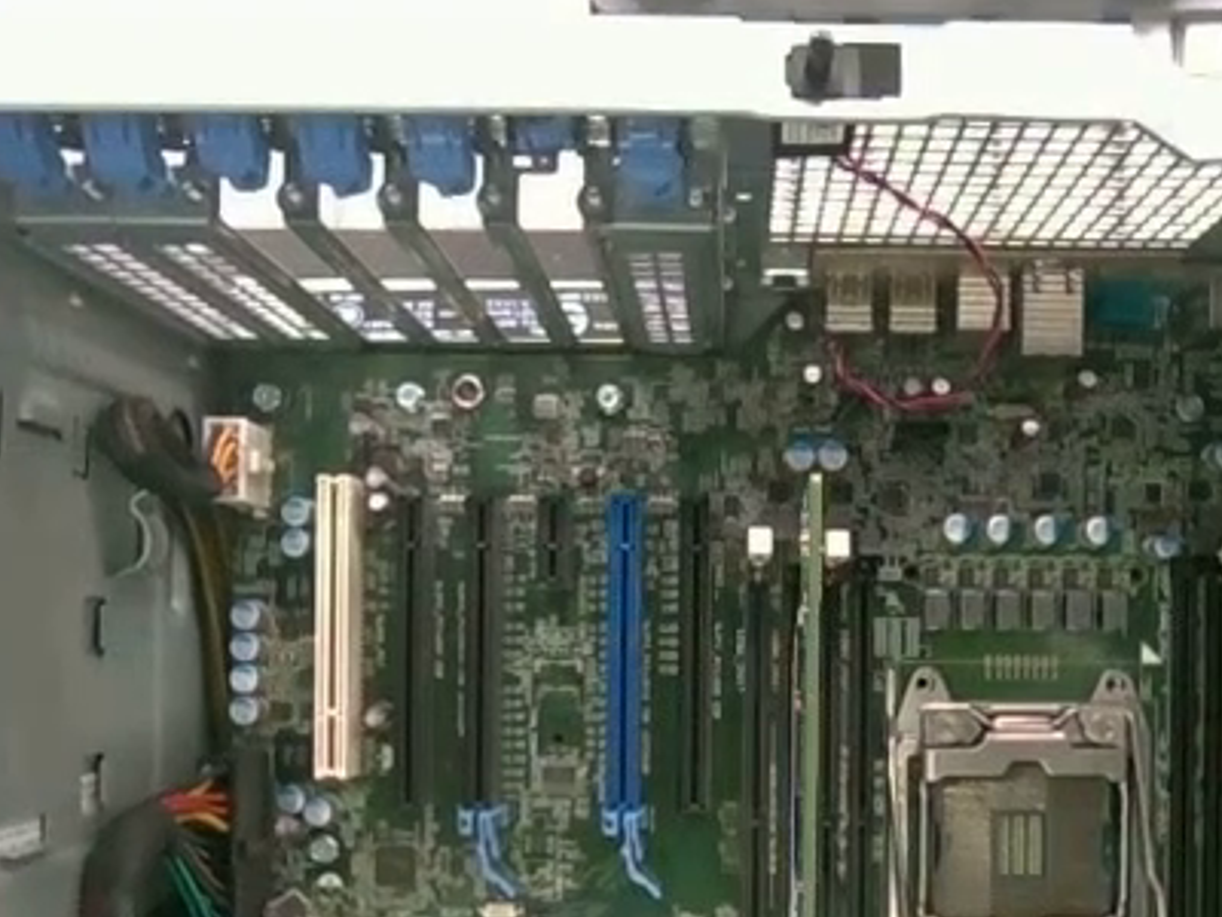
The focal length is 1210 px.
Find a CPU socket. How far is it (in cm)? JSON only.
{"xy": [1021, 851], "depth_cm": 35.1}
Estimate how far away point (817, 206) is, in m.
0.290
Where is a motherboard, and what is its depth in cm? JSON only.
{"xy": [716, 707], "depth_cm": 35.3}
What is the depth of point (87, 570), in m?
0.289
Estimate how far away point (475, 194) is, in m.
0.244
